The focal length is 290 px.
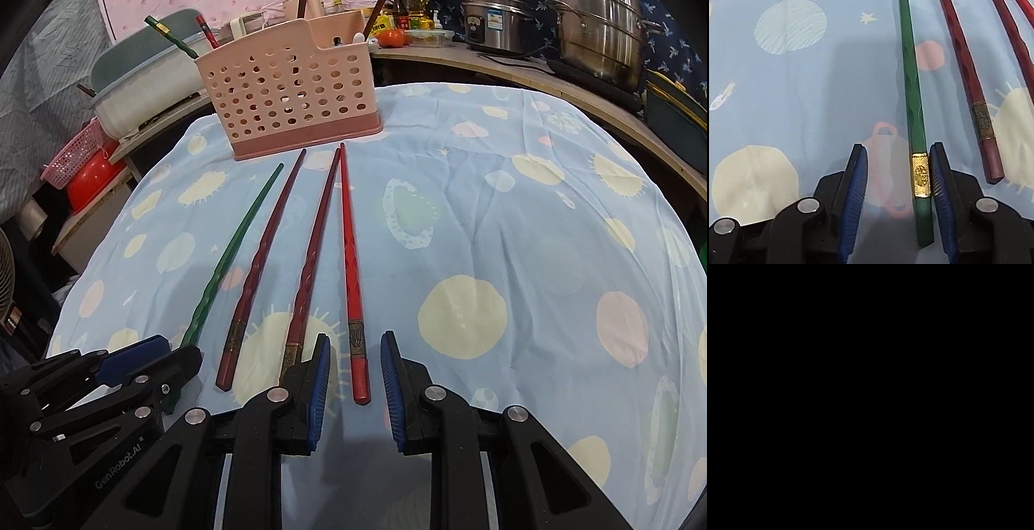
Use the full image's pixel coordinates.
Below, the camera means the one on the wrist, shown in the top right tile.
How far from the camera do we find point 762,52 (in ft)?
0.506

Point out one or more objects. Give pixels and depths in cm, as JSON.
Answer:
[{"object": "green chopstick", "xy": [909, 54], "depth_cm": 14.7}, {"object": "counter", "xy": [721, 64], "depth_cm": 15.2}]

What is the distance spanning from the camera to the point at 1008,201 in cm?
11.7

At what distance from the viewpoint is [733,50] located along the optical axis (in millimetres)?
155

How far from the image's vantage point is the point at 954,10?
15.7 centimetres

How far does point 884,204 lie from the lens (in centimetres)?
12.0

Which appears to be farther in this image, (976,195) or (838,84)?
(838,84)

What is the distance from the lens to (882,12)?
0.162 meters

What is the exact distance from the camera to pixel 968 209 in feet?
0.270

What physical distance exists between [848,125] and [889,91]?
0.027 m

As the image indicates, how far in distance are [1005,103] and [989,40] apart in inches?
1.64

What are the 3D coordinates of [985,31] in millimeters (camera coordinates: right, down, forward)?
(68, -58, 153)

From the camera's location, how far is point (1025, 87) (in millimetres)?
138

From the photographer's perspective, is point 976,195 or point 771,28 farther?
point 771,28

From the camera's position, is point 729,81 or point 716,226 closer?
point 716,226

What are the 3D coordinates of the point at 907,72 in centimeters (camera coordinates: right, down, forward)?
(1.8, -3.0, 14.3)

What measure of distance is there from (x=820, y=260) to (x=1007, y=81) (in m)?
0.126

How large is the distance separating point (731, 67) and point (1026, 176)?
169 millimetres
